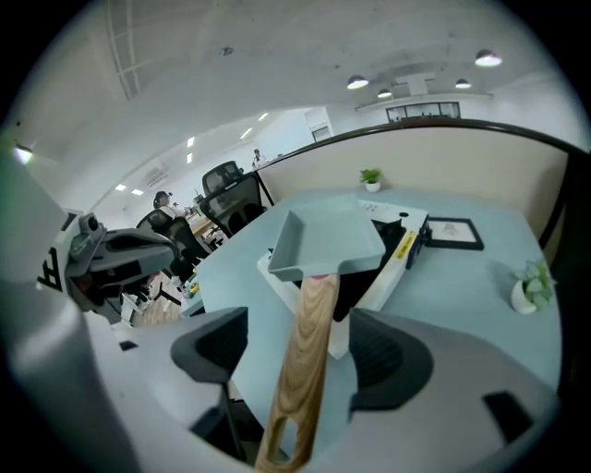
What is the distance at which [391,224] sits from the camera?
0.744ft

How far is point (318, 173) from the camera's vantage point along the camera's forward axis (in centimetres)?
77.8

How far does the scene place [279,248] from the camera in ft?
0.803

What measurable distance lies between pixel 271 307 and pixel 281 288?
0.094 metres

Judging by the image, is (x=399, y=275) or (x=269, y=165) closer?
(x=399, y=275)

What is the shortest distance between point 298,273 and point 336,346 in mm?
106

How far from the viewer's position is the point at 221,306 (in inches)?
14.55

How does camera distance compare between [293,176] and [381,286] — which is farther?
[293,176]

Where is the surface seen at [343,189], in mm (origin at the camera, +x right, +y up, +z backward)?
(247, 257, -704)

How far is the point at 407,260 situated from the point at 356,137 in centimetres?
56.0

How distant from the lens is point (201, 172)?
528.2 centimetres

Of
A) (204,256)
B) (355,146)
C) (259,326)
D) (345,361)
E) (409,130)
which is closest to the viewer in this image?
(345,361)

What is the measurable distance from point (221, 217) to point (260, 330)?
0.971 meters

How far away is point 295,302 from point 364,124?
7.568m

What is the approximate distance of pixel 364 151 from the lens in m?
0.522

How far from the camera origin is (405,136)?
1.209 feet

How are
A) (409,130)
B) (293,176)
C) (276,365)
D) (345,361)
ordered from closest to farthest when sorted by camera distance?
(345,361) → (276,365) → (409,130) → (293,176)

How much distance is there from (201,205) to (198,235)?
29.79 inches

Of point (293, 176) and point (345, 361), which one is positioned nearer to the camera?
point (345, 361)

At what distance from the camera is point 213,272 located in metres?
0.549

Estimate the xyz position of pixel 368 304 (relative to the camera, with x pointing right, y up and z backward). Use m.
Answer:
(0.096, -0.089, -0.165)

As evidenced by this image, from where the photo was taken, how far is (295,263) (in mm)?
241

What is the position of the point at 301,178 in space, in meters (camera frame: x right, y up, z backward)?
(0.032, 0.400, -0.899)
